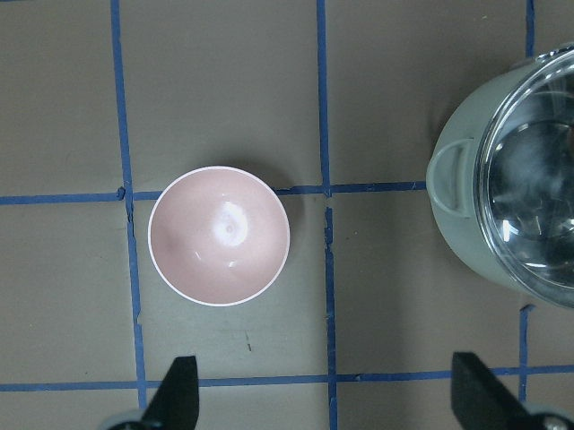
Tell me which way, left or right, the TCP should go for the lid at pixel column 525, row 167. right
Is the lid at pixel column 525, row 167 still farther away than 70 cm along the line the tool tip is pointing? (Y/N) N
